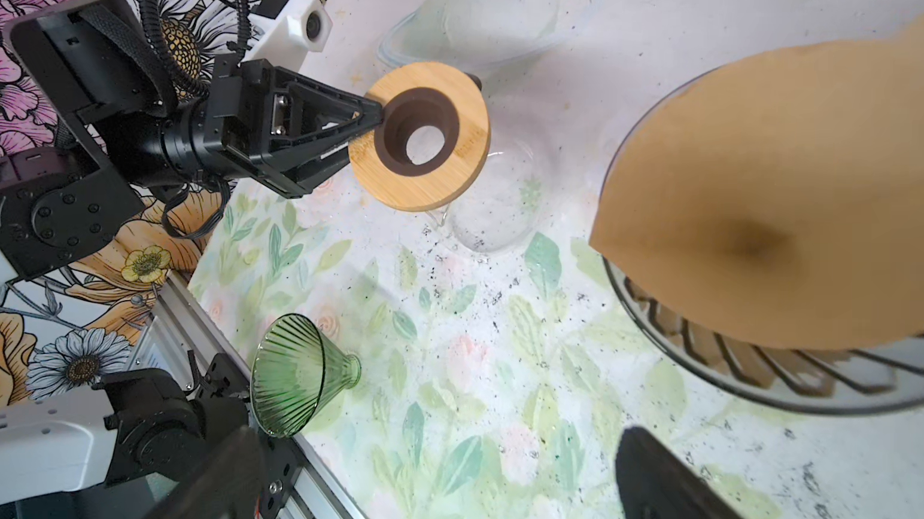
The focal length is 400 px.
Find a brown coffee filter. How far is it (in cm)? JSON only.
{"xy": [811, 208], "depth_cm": 15.3}
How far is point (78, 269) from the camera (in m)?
0.56
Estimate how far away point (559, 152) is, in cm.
36.1
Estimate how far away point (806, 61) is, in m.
0.12
